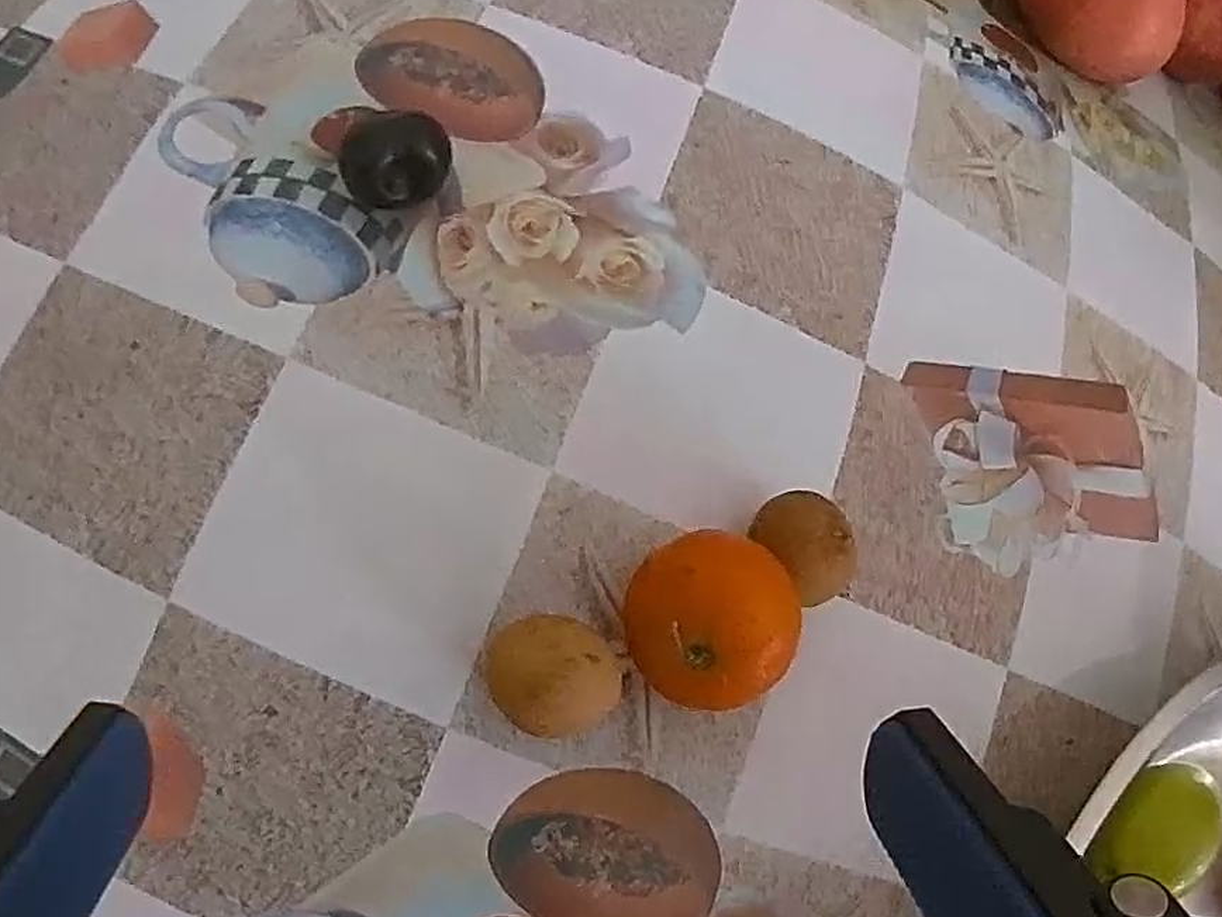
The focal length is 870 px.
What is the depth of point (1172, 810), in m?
0.161
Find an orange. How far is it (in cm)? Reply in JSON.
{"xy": [708, 612], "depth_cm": 16.1}
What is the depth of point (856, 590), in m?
0.199
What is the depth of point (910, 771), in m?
0.093
